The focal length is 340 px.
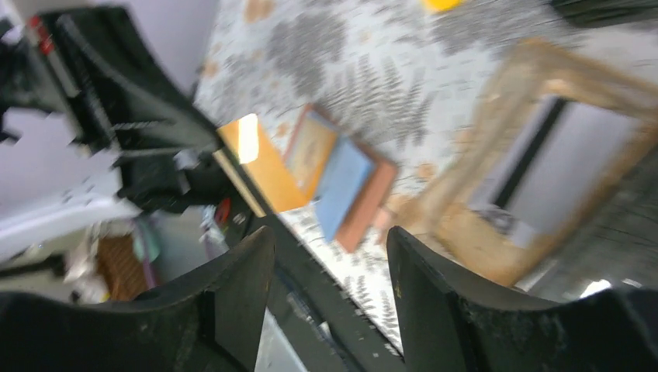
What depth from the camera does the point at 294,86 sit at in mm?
432

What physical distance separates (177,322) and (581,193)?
9.67 inches

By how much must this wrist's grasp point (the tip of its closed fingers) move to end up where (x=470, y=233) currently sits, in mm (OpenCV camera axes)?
(112, 17, 119)

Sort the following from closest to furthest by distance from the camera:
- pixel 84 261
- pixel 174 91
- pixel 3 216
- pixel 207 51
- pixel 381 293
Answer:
pixel 174 91 < pixel 381 293 < pixel 3 216 < pixel 207 51 < pixel 84 261

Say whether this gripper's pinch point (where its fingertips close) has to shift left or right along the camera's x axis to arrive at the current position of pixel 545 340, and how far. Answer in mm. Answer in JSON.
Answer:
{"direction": "right", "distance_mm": 29}

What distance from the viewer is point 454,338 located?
0.068m

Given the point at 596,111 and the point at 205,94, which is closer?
the point at 596,111

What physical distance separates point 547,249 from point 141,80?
309mm

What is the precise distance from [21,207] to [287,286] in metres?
0.350

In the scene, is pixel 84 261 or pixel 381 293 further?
pixel 84 261

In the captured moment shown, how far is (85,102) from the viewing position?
0.794 ft

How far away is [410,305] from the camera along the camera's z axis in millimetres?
106

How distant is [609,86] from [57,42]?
352mm

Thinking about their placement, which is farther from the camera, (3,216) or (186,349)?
(3,216)

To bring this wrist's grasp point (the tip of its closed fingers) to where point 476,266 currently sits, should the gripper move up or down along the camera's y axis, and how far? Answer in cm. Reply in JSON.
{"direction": "down", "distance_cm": 4.2}

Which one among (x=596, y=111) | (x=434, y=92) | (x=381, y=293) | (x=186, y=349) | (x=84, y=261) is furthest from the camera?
(x=84, y=261)

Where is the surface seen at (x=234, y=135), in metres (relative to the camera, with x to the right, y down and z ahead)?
(-0.072, -0.041, 0.249)

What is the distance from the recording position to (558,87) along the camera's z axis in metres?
0.228

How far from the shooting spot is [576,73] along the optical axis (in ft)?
0.723

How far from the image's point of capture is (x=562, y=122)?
225mm

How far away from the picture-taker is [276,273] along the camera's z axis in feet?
1.466

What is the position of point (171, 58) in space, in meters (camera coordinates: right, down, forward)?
(-0.331, -0.270, 0.683)

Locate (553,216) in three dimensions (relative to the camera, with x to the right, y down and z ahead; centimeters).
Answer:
(15.0, 1.8, 22.5)

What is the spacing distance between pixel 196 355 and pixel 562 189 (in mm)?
241

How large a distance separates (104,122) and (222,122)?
1.077 feet

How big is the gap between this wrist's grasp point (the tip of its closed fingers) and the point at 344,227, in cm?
20.5

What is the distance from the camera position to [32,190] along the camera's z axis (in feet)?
2.149
